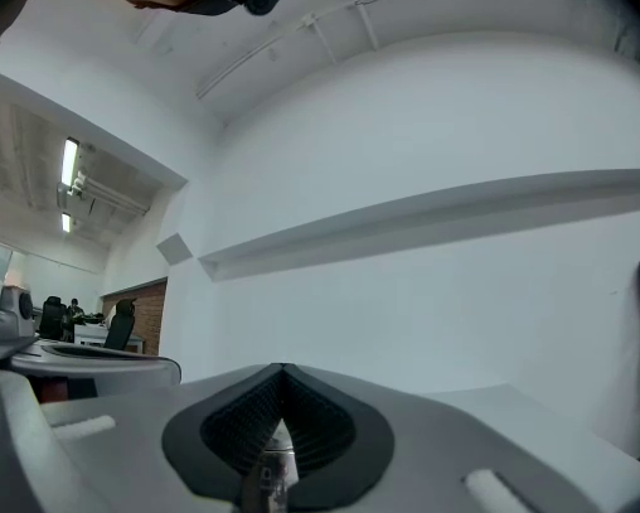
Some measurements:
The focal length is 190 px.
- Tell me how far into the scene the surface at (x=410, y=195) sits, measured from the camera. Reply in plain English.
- 70.8 centimetres from the camera.
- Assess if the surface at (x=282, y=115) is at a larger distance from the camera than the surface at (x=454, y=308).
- yes
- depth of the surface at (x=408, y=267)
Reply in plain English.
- Depth: 77.3 centimetres.
